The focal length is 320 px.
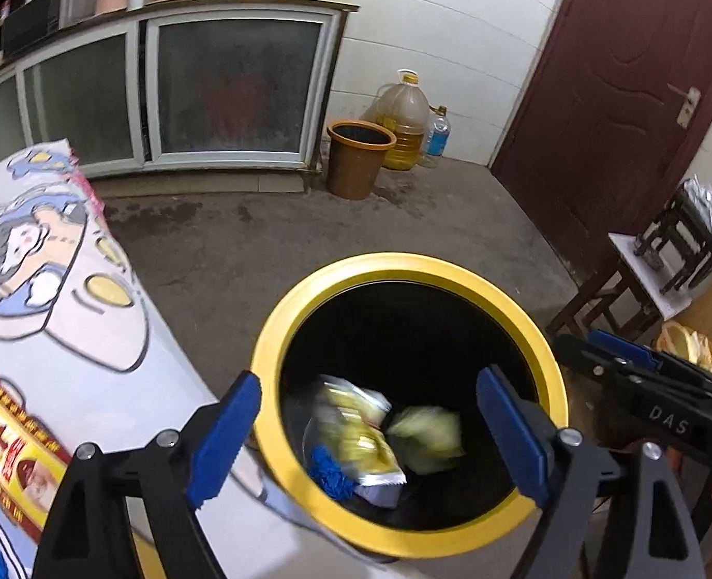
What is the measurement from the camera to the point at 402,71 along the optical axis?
1333 mm

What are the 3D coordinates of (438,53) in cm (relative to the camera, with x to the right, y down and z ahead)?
(40.6, -120.9, 126.1)

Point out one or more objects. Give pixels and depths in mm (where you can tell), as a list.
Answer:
- yellow-rimmed black trash bin (535, 346): 272 mm
- cartoon cloth (48, 309)
- pale yellow crumpled leaf (429, 434): 326 mm
- brown bucket (359, 159): 1106 mm
- red-yellow packet (2, 454)
- wooden stool (643, 273)

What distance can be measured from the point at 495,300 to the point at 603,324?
1.14 meters

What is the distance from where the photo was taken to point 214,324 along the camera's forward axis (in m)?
0.77

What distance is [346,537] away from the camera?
14.8cm

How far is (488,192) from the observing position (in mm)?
1599

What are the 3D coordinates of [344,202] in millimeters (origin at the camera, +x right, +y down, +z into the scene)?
(-47, -344, 1228)

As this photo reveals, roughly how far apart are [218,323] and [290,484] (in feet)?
2.24

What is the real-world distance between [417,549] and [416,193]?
4.626 ft

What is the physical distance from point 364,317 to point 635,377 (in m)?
0.27

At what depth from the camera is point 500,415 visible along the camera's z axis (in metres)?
0.09

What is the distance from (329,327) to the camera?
311 mm

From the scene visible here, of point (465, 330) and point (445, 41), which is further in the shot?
point (445, 41)

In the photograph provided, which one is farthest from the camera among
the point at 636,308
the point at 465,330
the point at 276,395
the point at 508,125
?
the point at 508,125

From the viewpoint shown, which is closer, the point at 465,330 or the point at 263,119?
the point at 465,330

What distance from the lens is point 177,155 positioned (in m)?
0.97

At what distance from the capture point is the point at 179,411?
0.15 meters
